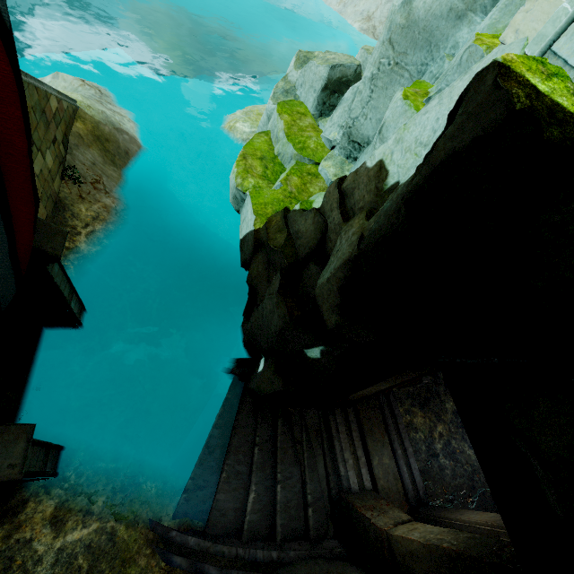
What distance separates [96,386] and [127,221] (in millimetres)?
5453

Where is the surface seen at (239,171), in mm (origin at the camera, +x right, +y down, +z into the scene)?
(-1486, -3636, 9055)

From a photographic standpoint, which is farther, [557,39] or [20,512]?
[20,512]

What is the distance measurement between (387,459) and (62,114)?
42.2ft

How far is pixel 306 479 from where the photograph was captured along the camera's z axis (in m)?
6.35

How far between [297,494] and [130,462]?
391 cm

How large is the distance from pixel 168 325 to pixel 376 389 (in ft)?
20.9

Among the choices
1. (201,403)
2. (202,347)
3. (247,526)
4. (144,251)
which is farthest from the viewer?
(144,251)

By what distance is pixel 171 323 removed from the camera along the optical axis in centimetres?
893

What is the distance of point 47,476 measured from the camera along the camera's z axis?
18.2 feet

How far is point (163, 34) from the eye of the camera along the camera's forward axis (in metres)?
28.9

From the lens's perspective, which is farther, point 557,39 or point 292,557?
point 292,557

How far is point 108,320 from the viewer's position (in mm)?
8242

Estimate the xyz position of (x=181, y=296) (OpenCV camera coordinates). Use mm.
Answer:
(-3494, 312, 9516)

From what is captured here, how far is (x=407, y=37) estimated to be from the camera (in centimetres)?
696

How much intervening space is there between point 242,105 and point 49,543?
1880 cm

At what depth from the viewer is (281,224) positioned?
7297 mm

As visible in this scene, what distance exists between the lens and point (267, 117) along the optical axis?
11.4 metres

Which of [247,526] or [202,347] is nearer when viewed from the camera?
[247,526]

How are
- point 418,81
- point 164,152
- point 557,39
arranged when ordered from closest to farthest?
point 557,39, point 418,81, point 164,152

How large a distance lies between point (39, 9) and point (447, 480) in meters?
45.6

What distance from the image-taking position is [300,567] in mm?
5281

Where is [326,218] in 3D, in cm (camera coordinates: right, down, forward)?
(81, -143, 599)
